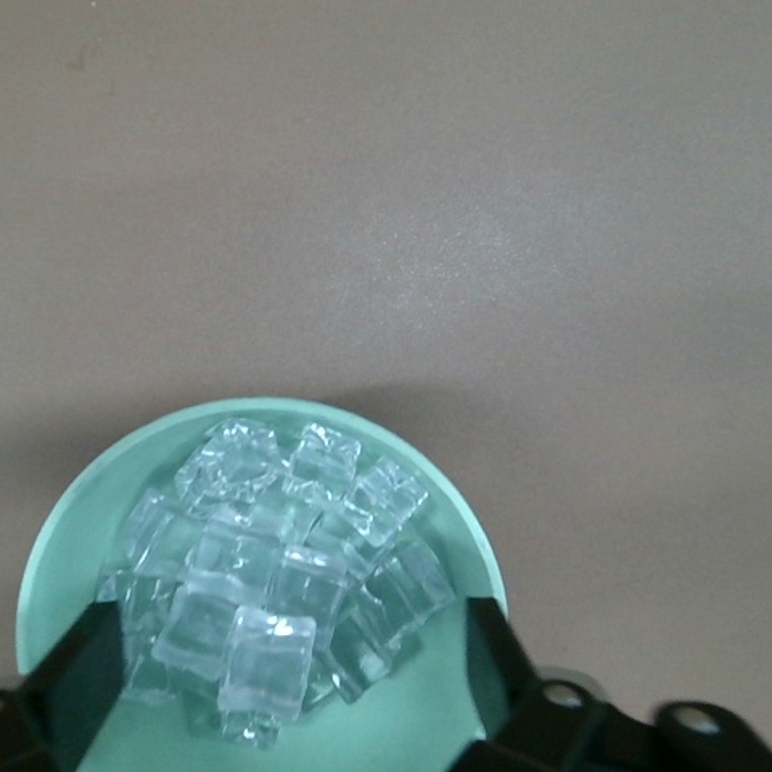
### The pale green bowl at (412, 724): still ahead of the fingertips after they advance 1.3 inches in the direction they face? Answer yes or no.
No

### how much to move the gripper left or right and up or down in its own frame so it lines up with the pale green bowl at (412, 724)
3 centimetres right / 4 centimetres down

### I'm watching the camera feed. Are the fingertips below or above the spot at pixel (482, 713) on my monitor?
Above

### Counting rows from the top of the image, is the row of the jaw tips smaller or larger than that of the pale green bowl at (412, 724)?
Smaller

